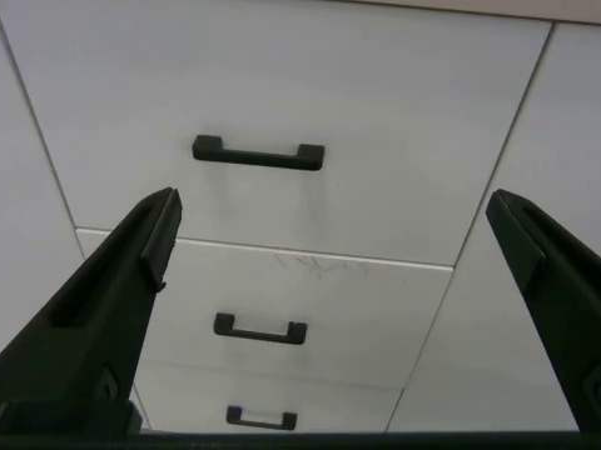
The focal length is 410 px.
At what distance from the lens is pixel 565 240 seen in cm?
10.3

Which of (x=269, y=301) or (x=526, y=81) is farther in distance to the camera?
(x=269, y=301)

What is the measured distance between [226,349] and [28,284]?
22.4 centimetres

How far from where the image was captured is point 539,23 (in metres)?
0.25

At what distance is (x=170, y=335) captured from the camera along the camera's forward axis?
1.546 feet

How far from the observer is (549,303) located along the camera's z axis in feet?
0.33

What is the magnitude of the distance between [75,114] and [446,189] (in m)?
0.29

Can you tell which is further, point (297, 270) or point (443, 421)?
point (443, 421)

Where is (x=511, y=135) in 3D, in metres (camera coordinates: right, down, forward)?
(0.153, -0.065, 0.297)

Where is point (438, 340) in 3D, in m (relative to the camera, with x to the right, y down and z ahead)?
(0.147, 0.125, 0.434)

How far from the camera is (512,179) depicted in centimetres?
31.7

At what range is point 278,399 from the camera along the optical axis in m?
0.53

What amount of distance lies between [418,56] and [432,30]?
1.7 centimetres

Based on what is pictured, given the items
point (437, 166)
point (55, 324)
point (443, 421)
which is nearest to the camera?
point (55, 324)

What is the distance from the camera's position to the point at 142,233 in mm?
108

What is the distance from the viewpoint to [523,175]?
1.031 feet

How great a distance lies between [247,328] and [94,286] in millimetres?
370

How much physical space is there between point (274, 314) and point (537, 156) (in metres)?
0.28

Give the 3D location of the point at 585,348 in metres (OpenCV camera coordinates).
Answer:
(0.061, 0.026, 0.086)

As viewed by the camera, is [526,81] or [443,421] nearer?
[526,81]

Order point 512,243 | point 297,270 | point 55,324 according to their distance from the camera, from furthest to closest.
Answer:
point 297,270
point 512,243
point 55,324

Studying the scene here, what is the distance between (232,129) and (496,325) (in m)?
0.32

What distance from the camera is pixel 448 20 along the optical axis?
25.7cm
